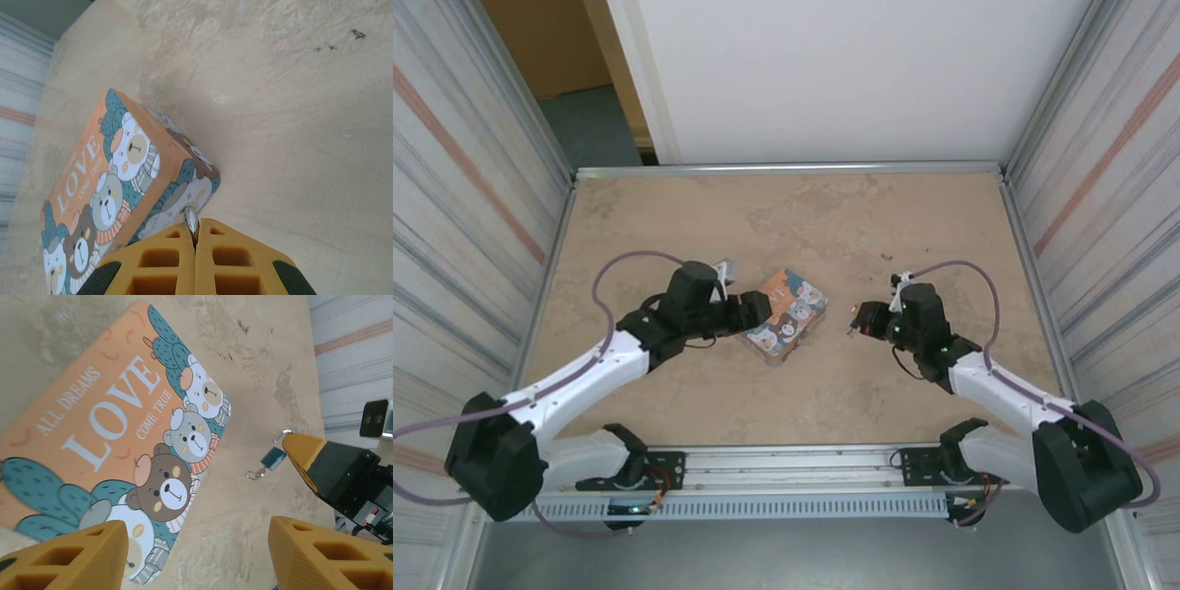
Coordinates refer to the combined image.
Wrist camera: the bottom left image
Tell me: point (x=134, y=513) or the padlock at (x=273, y=458), which is nearer the camera?
(A) the padlock at (x=273, y=458)
(B) point (x=134, y=513)
B
Looking from the camera, how much further away is point (x=300, y=374) than point (x=132, y=323)?
(A) 55.4cm
(B) 81.2cm
(C) 37.9cm
C
What's the straight distance from point (x=300, y=374) over to the padlock at (x=273, y=458)?
(A) 36.7cm
(B) 65.1cm
A
Please report the distance between the lens and point (x=195, y=484).
(A) 20.0cm
(B) 13.4cm
(C) 9.0cm
A
Which of point (x=369, y=334) and point (x=21, y=376) is at the greater distance from the camera?
(A) point (x=369, y=334)
(B) point (x=21, y=376)
A
